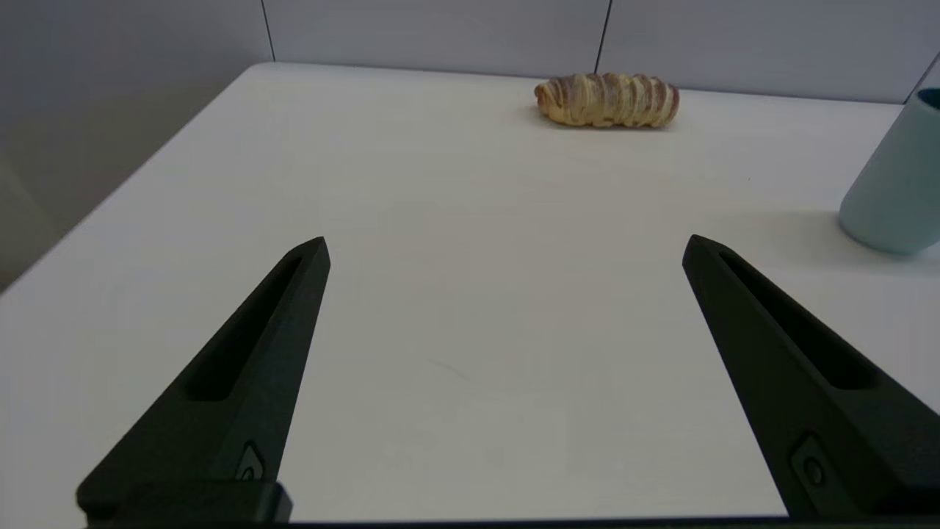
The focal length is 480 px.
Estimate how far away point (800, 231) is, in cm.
37.8
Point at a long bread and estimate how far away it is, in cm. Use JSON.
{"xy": [608, 100], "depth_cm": 47.6}
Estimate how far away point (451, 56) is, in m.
0.583
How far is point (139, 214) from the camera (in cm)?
35.1
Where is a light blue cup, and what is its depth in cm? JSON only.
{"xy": [893, 187], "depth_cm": 33.7}
